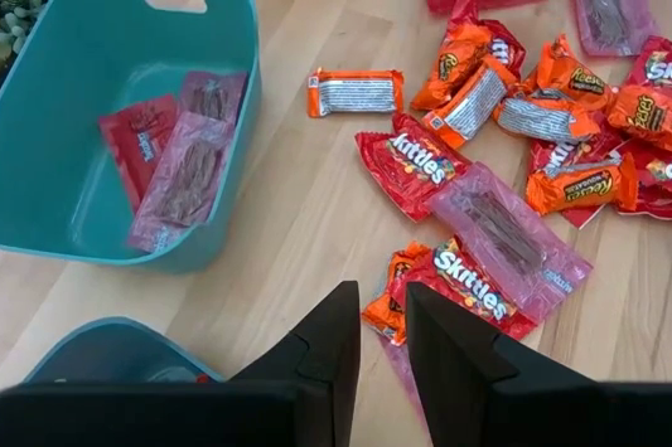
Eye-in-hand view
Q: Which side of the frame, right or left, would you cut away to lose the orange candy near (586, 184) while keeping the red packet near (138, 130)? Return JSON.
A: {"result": "right"}
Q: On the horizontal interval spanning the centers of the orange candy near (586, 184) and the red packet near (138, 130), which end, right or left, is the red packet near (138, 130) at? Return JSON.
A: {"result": "left"}
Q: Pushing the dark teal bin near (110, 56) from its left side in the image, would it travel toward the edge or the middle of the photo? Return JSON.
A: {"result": "the middle"}
